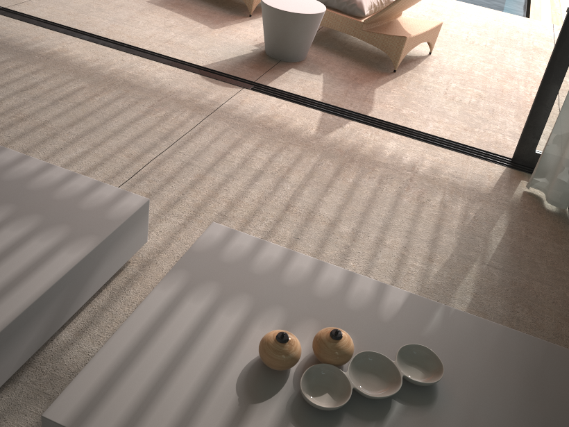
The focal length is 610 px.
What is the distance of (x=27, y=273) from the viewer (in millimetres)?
1903

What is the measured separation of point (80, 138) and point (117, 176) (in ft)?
1.27

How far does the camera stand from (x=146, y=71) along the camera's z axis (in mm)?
3814

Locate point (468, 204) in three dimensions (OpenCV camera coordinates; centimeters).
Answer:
(93, -5, 308)

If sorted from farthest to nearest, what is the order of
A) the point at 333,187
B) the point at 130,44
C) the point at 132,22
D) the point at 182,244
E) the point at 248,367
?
the point at 132,22, the point at 130,44, the point at 333,187, the point at 182,244, the point at 248,367

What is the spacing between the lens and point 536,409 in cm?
176

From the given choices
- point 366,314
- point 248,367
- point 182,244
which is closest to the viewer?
point 248,367

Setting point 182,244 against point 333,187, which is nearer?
point 182,244

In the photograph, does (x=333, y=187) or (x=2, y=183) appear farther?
(x=333, y=187)

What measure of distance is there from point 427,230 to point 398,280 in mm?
419

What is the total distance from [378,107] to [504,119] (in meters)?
0.89

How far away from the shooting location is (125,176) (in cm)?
284

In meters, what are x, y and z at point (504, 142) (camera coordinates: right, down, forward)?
(1.38, -0.44, 3.79)

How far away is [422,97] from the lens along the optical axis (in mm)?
4198

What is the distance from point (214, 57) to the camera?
4.22m

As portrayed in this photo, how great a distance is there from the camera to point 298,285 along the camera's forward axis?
2035 mm

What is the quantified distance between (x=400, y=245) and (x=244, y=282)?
96cm

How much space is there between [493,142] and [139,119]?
2138mm

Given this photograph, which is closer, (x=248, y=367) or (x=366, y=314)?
(x=248, y=367)

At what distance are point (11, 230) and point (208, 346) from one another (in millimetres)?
795

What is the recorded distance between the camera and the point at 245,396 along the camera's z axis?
1.66 m

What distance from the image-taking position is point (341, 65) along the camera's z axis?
4469mm

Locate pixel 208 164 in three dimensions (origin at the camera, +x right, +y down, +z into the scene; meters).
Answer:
(-0.37, -0.24, 3.03)
